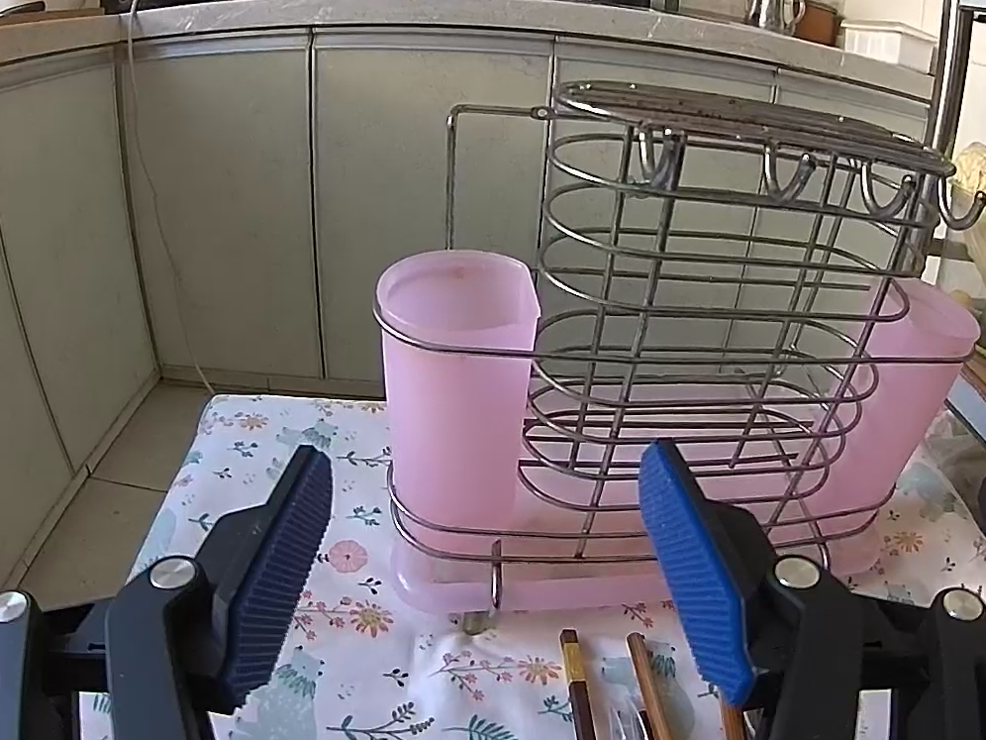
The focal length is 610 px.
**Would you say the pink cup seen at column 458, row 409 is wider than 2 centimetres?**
Yes.

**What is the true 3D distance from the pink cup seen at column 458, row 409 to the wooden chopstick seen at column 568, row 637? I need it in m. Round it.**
0.14 metres.

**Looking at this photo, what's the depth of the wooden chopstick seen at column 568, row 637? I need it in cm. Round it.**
26 centimetres.

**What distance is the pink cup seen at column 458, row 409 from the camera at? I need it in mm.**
217 millimetres.

